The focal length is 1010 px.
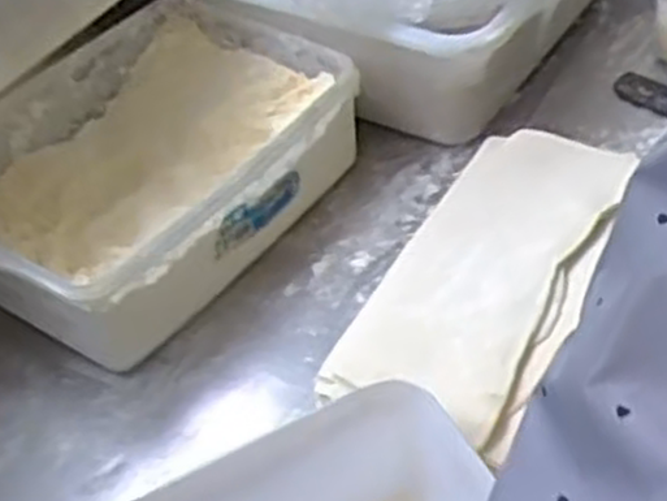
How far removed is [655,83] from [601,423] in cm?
58.1

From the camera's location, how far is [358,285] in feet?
2.27

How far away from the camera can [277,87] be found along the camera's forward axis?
0.78 meters

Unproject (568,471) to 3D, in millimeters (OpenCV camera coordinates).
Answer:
(73, 68, 305)

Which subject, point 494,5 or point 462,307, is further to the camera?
point 494,5

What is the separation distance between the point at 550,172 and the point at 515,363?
6.86 inches

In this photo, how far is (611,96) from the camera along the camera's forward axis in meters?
0.82

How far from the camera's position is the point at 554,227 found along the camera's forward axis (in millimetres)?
645

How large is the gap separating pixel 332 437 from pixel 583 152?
0.983 feet

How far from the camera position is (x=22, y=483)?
0.62m

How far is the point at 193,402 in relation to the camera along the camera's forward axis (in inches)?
25.20

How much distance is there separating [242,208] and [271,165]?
0.04 meters

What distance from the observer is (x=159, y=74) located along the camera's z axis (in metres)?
0.81

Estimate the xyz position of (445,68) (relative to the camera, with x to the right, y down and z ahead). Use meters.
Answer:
(0.078, -0.126, 0.706)

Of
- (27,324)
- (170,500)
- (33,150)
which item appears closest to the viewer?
(170,500)

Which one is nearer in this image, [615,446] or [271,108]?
[615,446]

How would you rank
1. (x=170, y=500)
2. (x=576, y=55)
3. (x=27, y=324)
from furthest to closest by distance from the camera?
(x=576, y=55) > (x=27, y=324) > (x=170, y=500)

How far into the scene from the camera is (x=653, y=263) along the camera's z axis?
0.973ft

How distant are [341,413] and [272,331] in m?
0.18

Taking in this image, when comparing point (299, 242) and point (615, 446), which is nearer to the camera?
point (615, 446)

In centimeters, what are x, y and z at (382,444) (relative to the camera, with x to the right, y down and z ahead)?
(2.6, 10.2, 52.6)

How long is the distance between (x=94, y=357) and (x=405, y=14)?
0.31m

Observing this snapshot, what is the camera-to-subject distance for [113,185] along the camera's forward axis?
2.645 ft
